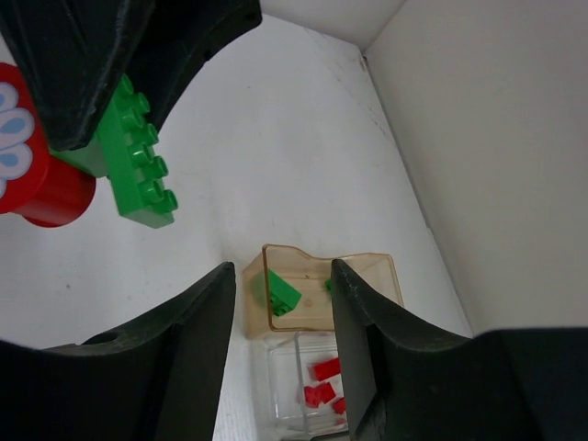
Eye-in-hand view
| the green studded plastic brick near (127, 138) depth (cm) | 13.9 |
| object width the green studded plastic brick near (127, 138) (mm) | 19 |
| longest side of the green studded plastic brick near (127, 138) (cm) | 5.5 |
